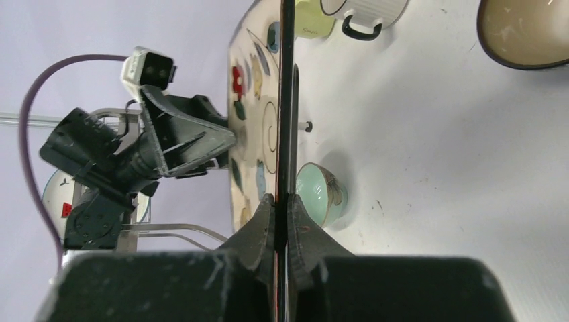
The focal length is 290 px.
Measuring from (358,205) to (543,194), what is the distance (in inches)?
9.83

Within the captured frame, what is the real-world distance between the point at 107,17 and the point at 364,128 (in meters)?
0.610

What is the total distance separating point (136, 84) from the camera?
0.321 metres

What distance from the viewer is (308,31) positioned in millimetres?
555

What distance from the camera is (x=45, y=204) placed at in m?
0.602

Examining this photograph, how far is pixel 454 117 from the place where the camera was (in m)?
0.317

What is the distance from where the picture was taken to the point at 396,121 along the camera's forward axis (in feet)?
1.299

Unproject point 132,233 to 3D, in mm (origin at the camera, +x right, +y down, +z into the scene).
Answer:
(-231, 106, 435)

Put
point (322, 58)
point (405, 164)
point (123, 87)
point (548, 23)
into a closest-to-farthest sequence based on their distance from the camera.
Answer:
point (548, 23), point (405, 164), point (322, 58), point (123, 87)

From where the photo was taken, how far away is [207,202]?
3.270 ft

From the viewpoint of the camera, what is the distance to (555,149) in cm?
24.0

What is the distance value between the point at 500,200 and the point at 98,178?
1.429 feet

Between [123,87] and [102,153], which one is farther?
[123,87]

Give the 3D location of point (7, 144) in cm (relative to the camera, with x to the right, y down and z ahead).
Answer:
(-80.1, -5.5, 82.9)

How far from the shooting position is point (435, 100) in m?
0.342

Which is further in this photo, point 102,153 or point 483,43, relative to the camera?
point 102,153

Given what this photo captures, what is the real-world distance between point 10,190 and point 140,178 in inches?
28.72
